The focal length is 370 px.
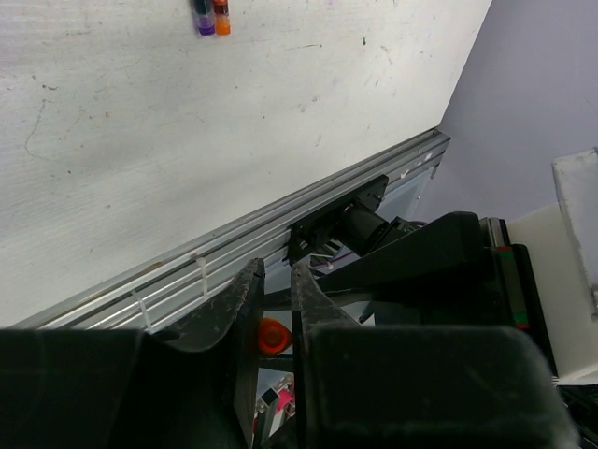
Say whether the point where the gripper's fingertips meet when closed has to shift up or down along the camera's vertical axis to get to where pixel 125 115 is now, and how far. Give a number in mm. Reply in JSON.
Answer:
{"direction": "up", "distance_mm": 86}

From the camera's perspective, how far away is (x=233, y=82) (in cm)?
26.8

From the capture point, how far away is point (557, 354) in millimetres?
132

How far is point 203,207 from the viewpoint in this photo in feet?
1.057

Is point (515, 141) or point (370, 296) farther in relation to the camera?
point (515, 141)

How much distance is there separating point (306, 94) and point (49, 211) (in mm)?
224

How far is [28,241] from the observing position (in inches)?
8.93

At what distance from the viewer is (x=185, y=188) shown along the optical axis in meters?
0.295

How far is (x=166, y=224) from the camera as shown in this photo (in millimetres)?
303

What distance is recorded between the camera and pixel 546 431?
0.094 feet

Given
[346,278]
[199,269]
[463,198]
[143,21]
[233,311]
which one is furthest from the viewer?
[463,198]

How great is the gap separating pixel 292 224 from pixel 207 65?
0.795 ft

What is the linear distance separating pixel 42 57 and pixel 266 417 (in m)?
0.864

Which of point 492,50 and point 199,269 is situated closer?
point 199,269

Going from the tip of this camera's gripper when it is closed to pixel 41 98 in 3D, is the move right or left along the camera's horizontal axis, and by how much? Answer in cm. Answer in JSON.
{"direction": "left", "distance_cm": 12.5}

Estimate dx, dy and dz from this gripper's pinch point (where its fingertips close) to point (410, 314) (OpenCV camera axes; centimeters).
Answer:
(6.3, 2.5, 2.8)

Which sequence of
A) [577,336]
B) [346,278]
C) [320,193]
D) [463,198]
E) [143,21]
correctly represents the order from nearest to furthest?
[577,336]
[346,278]
[143,21]
[320,193]
[463,198]

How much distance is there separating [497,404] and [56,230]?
26.7 centimetres

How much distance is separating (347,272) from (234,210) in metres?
0.202

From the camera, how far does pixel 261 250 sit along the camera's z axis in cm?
44.0

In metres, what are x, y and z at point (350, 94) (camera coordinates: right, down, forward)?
(0.061, -0.139, 0.381)

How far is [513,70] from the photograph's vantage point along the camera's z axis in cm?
54.5

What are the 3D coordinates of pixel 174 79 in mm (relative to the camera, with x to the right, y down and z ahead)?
(-76, -95, 234)

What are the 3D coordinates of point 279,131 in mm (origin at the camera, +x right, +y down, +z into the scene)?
(-11, -89, 336)

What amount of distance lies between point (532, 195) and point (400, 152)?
0.242 metres

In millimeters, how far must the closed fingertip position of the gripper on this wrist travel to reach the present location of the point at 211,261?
250

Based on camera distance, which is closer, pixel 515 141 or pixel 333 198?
pixel 333 198
